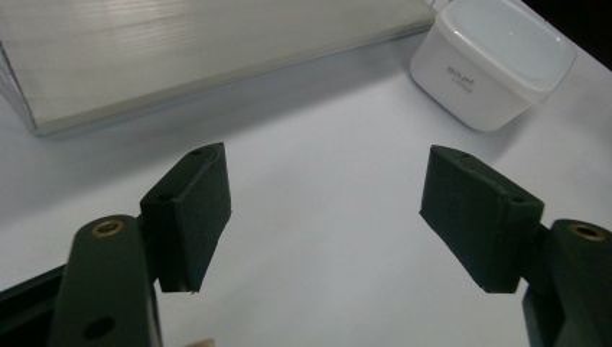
By what amount is the surface at (x=61, y=20) deeper than the surface at (x=497, y=229)? No need to be exact.
Answer:
5 inches
Seen from the camera, which is farther off, the surface at (x=185, y=84) or the surface at (x=360, y=54)?
Answer:
The surface at (x=360, y=54)
At what distance from the camera does the surface at (x=272, y=145) appear? No need to be exact.
Answer:
9 inches
What's the depth to the surface at (x=176, y=276)? No need to be exact.
Answer:
3 inches
What's the camera depth reading for the surface at (x=404, y=159)? No need to be exact.
Answer:
10 inches
